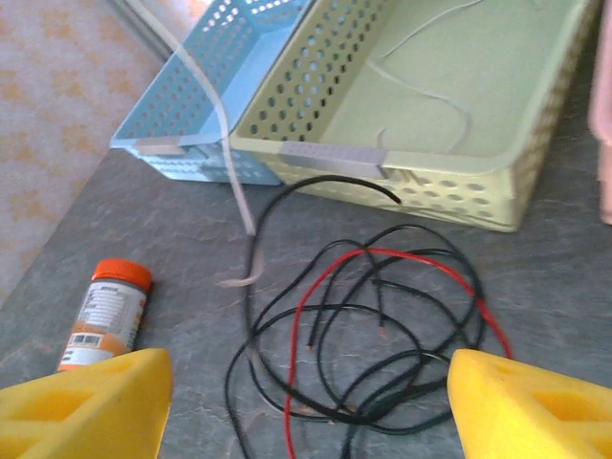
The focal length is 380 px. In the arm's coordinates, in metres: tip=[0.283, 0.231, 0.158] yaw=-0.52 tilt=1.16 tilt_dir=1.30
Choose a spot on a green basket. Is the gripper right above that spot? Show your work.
Green basket: pixel (335, 161)
Going straight down, the gripper lands at: (449, 434)
Error right in the image: about -0.017 m
Error up in the image: about 0.134 m
Image right, in the arm's axes = (cos(yaw), sin(yaw)) = (cos(-0.52), sin(-0.52)) = (0.868, -0.497)
Image up, in the arm's axes = (-sin(yaw), cos(yaw)) = (0.497, 0.868)
Move = error right * image right + error up * image up = -0.017 * (0.868, -0.497) + 0.134 * (0.497, 0.868) = (0.052, 0.125) m
Target = tip + move = (0.283, 0.231) + (0.052, 0.125) = (0.335, 0.356) m
Length of the move = sqrt(0.052^2 + 0.125^2) = 0.135 m
Lined up (within 0.02 m)? 0.135 >= 0.02, so no
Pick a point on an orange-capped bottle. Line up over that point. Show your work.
Orange-capped bottle: pixel (107, 311)
Going straight down, the gripper lands at: (449, 434)
Error right in the image: about -0.258 m
Error up in the image: about 0.107 m
Image right, in the arm's axes = (cos(yaw), sin(yaw)) = (cos(-0.52), sin(-0.52)) = (0.868, -0.497)
Image up, in the arm's axes = (-sin(yaw), cos(yaw)) = (0.497, 0.868)
Move = error right * image right + error up * image up = -0.258 * (0.868, -0.497) + 0.107 * (0.497, 0.868) = (-0.171, 0.221) m
Target = tip + move = (0.283, 0.231) + (-0.171, 0.221) = (0.112, 0.452) m
Length of the move = sqrt((-0.171)^2 + 0.221^2) = 0.279 m
Already lined up (within 0.02 m)? 0.279 >= 0.02, so no
